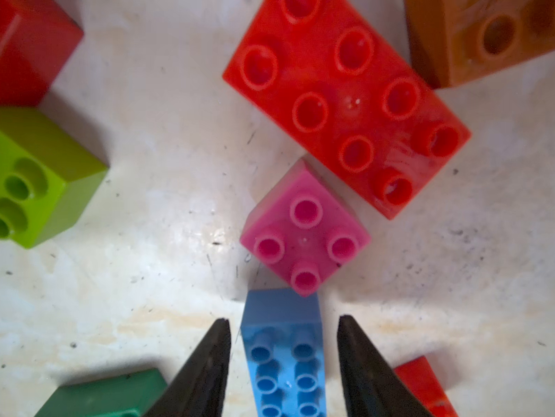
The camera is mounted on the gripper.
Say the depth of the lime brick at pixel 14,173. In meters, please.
0.068 meters
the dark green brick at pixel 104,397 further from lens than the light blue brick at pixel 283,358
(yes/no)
yes
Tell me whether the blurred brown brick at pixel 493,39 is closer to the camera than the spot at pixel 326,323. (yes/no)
yes
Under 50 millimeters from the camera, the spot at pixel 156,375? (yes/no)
no
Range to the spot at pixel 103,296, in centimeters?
11.2 centimeters
